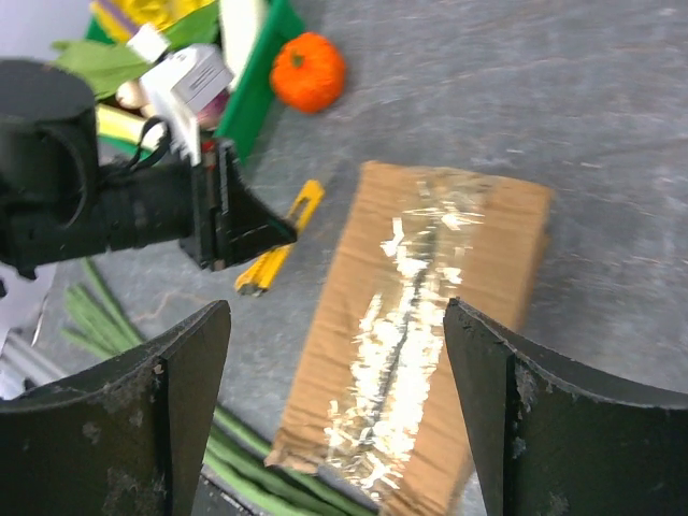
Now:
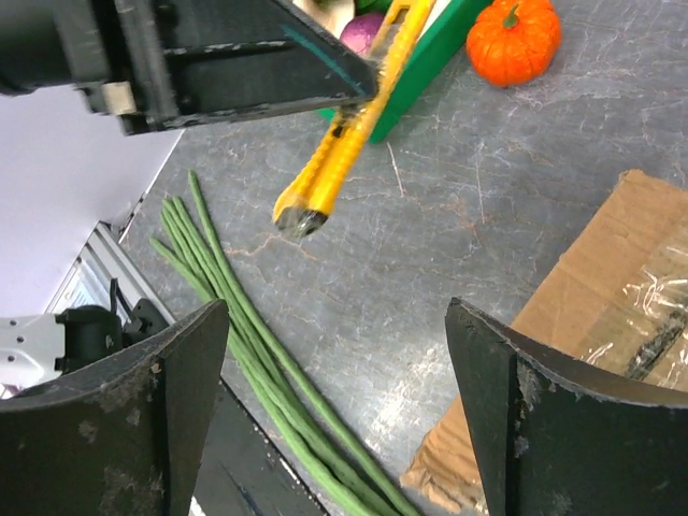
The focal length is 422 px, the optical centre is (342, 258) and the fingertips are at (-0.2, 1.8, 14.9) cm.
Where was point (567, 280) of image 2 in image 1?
[347, 259]
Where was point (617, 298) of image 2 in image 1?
[382, 262]
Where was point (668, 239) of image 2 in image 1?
[402, 205]
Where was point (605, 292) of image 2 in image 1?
[374, 260]
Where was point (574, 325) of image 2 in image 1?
[359, 291]
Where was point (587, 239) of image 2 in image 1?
[353, 223]
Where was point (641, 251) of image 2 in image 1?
[388, 220]
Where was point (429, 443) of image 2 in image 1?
[285, 423]
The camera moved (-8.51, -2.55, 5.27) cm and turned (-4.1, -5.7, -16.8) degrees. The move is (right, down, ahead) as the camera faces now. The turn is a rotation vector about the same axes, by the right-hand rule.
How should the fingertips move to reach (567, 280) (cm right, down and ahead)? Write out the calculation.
Same point in image 1: (347, 259)
Lens distortion: small
Corrected for the turn = (347, 259) rotated by (4.1, 5.7, 16.8) degrees = (393, 237)
Shift in x = 393 - 567 = -174 px
Pixels from centre = 393 - 342 = 51 px
Depth = (focal length * move right - pixels from centre * move ahead) / shift = (422 * (-8.51) - 51 * 5.27) / (-174) = (-3591.22 - 268.77) / (-174) = -3859.99 / (-174) = 22.2 cm
Right of the camera ~ 12.0 cm
Down from the camera ~ 1.1 cm
From the fingertips = (right, down, depth) - fingertips = (12.0, 1.1, 22.2) - (-0.2, 1.8, 14.9) = (12.2, -0.7, 7.3) cm
Would closing now pinch that exact spot? no
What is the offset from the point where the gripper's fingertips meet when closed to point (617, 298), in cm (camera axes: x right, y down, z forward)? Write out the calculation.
Same point in image 1: (382, 262)
Lens distortion: small
Corrected for the turn = (382, 262) rotated by (4.1, 5.7, 16.8) degrees = (426, 250)
Shift in x = 426 - 617 = -191 px
Pixels from centre = 426 - 342 = 84 px
Depth = (focal length * move right - pixels from centre * move ahead) / shift = (422 * (-8.51) - 84 * 5.27) / (-191) = (-3591.22 - 442.68) / (-191) = -4033.9 / (-191) = 21.1 cm
Right of the camera ~ 14.0 cm
Down from the camera ~ 2.0 cm
From the fingertips = (right, down, depth) - fingertips = (14.0, 2.0, 21.1) - (-0.2, 1.8, 14.9) = (14.2, 0.2, 6.2) cm
Would closing now pinch that exact spot? no
